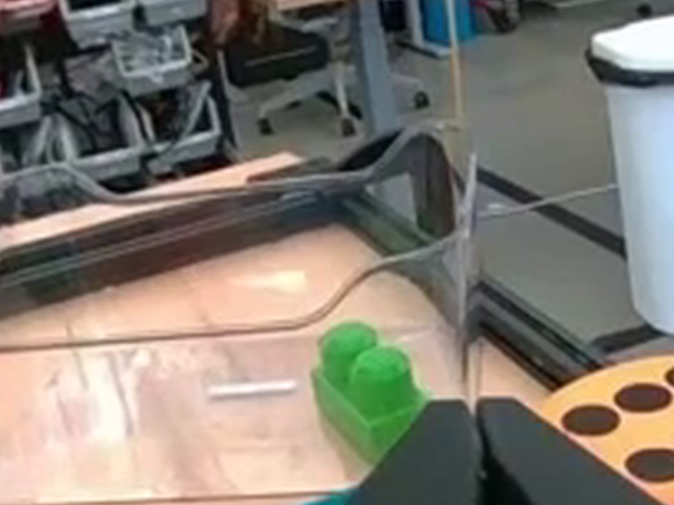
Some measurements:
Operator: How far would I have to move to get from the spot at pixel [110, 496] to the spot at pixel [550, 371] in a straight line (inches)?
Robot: 7.9 inches
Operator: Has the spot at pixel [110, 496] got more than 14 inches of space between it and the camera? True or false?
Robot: true
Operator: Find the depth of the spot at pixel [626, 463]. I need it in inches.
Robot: 11.2 inches
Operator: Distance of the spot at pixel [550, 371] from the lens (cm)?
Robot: 48.2 centimetres
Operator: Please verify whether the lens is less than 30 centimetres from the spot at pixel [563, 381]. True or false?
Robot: false
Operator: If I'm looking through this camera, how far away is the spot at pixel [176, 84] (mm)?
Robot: 2222 millimetres
